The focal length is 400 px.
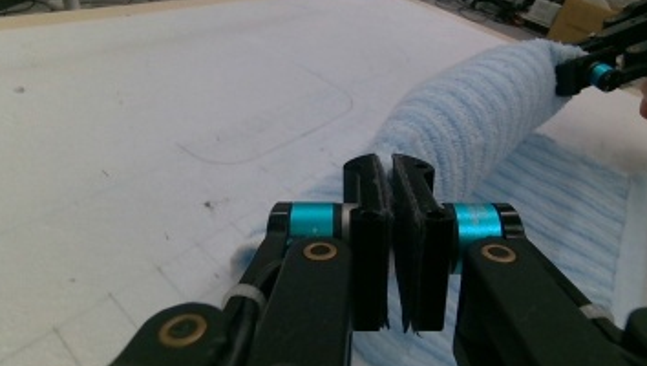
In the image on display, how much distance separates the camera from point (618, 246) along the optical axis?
23.4 cm

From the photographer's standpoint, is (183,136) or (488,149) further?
(183,136)

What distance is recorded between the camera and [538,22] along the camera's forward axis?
118.47 inches

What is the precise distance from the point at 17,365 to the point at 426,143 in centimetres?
17.1

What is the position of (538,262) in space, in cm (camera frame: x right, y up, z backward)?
(3.7, -1.4, -6.6)

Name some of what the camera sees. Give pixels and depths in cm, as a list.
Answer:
- striped towel (477, 116): 19.5 cm

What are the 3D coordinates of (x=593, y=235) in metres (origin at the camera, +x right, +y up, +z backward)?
(0.168, -0.033, -0.238)

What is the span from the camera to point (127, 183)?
0.686 ft

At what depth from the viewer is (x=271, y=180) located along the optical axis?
0.229m

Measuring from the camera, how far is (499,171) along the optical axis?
10.77 inches

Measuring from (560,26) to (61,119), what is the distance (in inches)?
127.93

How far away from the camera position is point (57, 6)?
176.0cm

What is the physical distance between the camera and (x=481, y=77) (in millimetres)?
213

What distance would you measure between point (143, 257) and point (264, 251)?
121 millimetres

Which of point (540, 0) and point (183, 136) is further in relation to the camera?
point (540, 0)

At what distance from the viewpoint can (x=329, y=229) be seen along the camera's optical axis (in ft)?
0.270

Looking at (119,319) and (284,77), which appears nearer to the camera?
(119,319)

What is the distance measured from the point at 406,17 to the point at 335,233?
51.7cm
